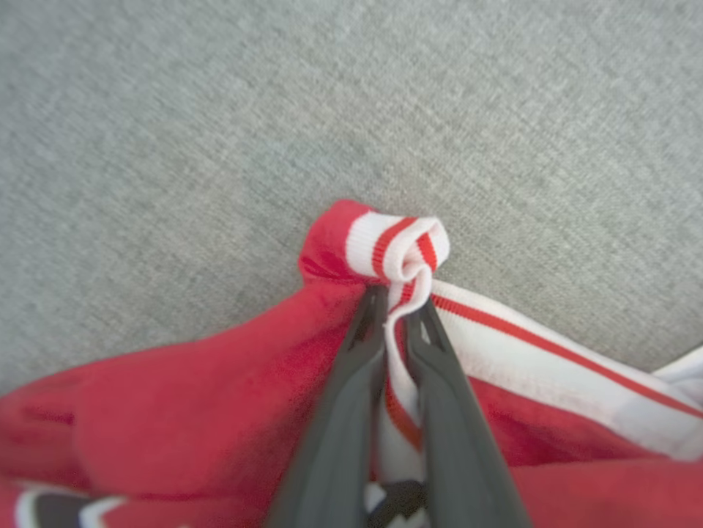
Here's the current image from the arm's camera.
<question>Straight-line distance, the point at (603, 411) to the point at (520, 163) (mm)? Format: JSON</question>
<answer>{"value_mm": 71}</answer>
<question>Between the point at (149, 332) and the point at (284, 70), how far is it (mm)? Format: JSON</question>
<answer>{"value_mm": 74}</answer>
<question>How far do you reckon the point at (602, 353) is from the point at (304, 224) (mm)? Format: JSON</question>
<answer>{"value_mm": 90}</answer>
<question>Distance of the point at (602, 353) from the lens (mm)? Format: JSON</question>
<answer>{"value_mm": 95}</answer>
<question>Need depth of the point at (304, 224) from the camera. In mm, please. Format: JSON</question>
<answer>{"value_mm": 92}</answer>
